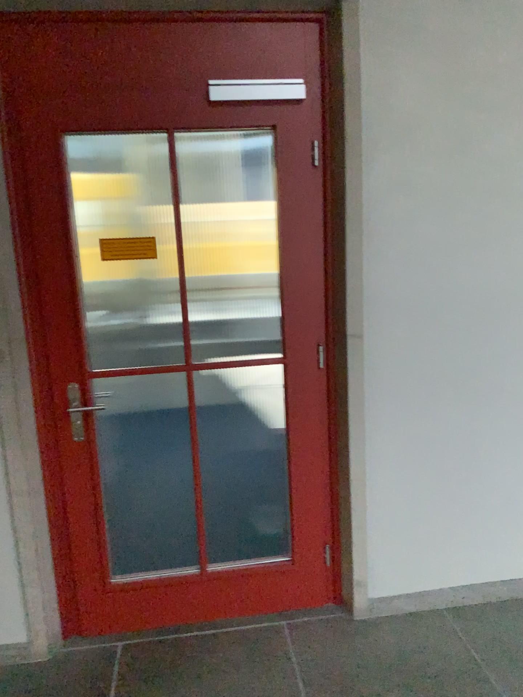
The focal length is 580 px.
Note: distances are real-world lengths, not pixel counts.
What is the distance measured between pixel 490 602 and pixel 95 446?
5.84 ft

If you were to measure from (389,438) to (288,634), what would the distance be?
89cm

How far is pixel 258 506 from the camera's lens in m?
2.38

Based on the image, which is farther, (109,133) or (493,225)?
(493,225)

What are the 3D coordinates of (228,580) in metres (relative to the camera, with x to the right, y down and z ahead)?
(-0.13, 1.00, 2.42)

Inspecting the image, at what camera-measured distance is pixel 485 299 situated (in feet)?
7.52

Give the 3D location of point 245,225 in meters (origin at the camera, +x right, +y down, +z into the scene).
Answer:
(-0.06, -0.43, 2.19)

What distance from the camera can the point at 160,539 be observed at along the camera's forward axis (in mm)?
2371

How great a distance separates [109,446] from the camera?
2.25m

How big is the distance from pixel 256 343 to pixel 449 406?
834 mm

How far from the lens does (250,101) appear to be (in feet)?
6.92

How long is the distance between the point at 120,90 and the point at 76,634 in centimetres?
213

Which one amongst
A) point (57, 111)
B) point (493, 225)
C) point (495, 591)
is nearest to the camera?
point (57, 111)

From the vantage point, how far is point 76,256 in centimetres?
211

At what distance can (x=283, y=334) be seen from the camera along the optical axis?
227cm

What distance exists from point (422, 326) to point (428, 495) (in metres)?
0.72

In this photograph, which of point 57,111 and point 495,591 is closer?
point 57,111

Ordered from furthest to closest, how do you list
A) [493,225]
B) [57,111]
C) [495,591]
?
[495,591]
[493,225]
[57,111]

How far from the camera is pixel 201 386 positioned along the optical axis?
2.26 meters

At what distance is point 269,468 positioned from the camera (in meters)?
2.34

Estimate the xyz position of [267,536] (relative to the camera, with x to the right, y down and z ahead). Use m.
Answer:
(0.03, 0.81, 2.41)

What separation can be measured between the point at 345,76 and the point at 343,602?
2078 mm
